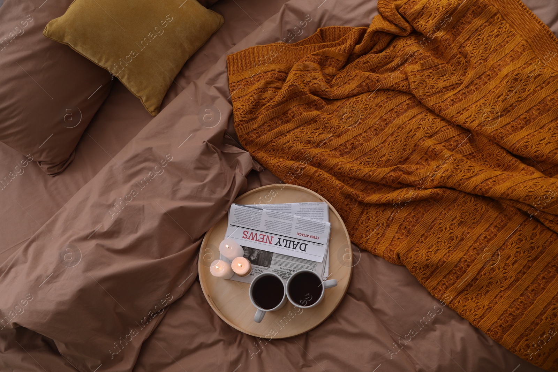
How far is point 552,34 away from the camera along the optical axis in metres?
1.04

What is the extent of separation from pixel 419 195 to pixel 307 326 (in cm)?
53

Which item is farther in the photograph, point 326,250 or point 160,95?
point 160,95

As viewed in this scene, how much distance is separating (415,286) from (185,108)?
38.5 inches

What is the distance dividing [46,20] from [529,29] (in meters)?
1.62

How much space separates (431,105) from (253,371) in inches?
40.5

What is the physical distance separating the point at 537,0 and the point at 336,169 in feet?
2.93

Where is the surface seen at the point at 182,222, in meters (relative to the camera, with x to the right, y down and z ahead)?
(-0.32, 0.12, 1.07)

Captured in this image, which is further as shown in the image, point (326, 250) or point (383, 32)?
point (383, 32)

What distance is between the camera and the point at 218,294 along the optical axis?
3.47 ft

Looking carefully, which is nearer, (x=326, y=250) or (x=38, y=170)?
(x=326, y=250)

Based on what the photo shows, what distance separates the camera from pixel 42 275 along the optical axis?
961mm

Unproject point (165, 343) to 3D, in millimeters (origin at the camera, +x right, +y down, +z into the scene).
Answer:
(-361, 499, 1037)

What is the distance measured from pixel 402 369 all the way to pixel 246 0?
148 centimetres

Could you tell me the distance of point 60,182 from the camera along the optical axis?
126 cm

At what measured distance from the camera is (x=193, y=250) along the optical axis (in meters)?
1.10

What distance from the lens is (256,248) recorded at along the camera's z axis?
3.56ft

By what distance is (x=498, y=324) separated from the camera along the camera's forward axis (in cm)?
91

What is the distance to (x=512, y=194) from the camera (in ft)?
3.05

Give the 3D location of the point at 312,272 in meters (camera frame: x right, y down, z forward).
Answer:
(0.09, 0.24, 0.92)

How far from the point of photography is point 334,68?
4.16 ft
